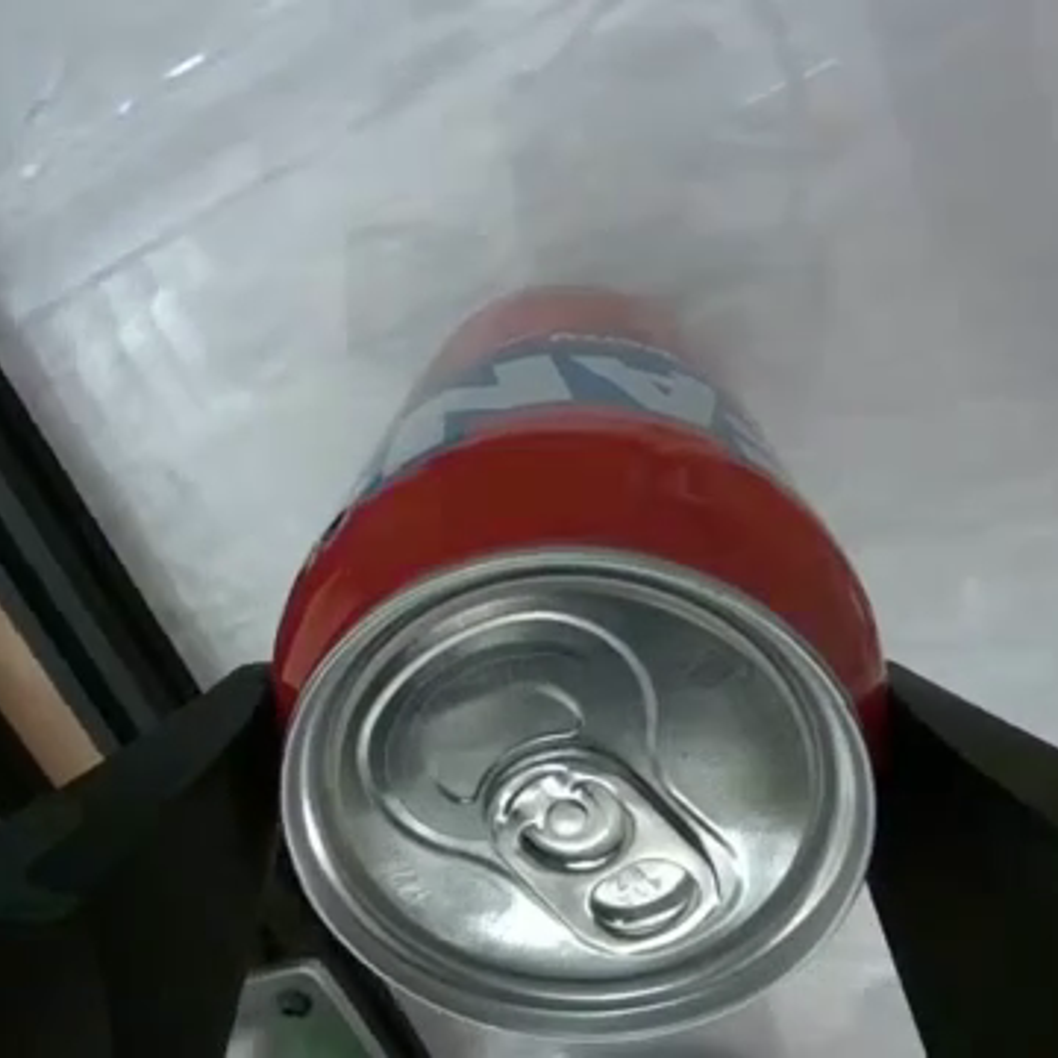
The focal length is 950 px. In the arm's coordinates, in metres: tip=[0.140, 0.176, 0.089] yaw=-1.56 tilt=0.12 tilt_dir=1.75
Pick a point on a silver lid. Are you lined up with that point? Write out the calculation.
Silver lid: pixel (580, 777)
Spot straight below the gripper: (537, 704)
Gap right in the image ≈ 0.005 m
Gap up in the image ≈ 0.008 m (measured in the arm's xy plane; from this camera angle, the point appears below the landing spot)
Image right, in the arm's axes = (cos(yaw), sin(yaw)) = (cos(-1.56), sin(-1.56)) = (0.011, -1.000)
Image up, in the arm's axes = (-sin(yaw), cos(yaw)) = (1.000, 0.011)
Move = gap right × image right + gap up × image up = 0.005 × (0.011, -1.000) + 0.008 × (1.000, 0.011) = (0.008, -0.005) m
New position = tip + move = (0.140, 0.176) + (0.008, -0.005) = (0.148, 0.171) m
Distance to move = √(0.008² + (-0.005)²) = 0.009 m
Lined up (within 0.02 m)? 0.009 < 0.02, so yes
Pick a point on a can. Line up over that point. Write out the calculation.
Can: pixel (580, 665)
Spot straight below the gripper: (537, 704)
Gap right in the image ≈ 0.004 m
Gap up in the image ≈ 0.018 m
Image right, in the arm's axes = (cos(yaw), sin(yaw)) = (cos(-1.56), sin(-1.56)) = (0.011, -1.000)
Image up, in the arm's axes = (-sin(yaw), cos(yaw)) = (1.000, 0.011)
Move = gap right × image right + gap up × image up = 0.004 × (0.011, -1.000) + 0.018 × (1.000, 0.011) = (0.018, -0.004) m
New position = tip + move = (0.140, 0.176) + (0.018, -0.004) = (0.158, 0.172) m
Distance to move = √(0.018² + (-0.004)²) = 0.018 m
Lined up to begin with (within 0.02 m)? 0.018 < 0.02, so yes
